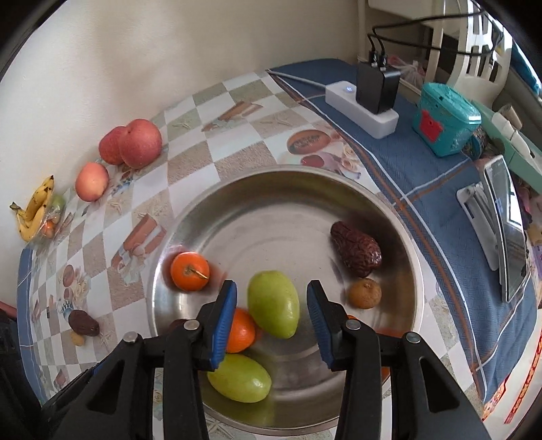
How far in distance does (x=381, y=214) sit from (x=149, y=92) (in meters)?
0.46

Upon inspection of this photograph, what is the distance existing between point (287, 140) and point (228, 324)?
0.698ft

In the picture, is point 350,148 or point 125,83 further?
point 125,83

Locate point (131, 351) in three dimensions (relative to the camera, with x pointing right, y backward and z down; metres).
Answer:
(-0.052, -0.056, 0.045)

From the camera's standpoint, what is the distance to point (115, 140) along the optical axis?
0.27m

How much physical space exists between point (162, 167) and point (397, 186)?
0.31 meters

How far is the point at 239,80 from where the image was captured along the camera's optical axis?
32.1 centimetres

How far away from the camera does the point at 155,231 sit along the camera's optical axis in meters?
0.22

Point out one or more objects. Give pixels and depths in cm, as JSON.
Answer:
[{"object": "steel bowl", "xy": [271, 190], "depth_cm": 20.0}]

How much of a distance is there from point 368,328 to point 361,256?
83mm

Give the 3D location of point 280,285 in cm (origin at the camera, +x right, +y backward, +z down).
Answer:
(0.7, -13.5, 3.5)

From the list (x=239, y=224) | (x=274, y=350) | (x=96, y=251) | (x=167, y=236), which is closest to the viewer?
(x=274, y=350)

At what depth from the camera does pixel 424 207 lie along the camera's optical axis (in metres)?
0.17

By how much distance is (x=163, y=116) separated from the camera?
33.6 cm

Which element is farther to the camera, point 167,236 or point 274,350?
point 167,236

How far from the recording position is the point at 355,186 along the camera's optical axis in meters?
0.17

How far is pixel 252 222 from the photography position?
0.677ft

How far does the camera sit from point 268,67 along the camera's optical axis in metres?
0.36
